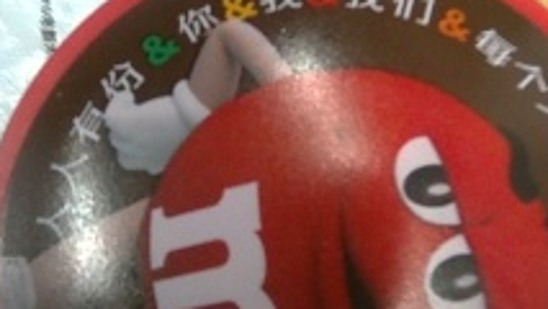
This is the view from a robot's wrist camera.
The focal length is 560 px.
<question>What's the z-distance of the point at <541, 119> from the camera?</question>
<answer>around 0.049 m</answer>
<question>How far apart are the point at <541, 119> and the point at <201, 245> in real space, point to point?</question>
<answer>around 0.030 m</answer>
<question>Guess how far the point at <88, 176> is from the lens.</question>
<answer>around 0.045 m</answer>
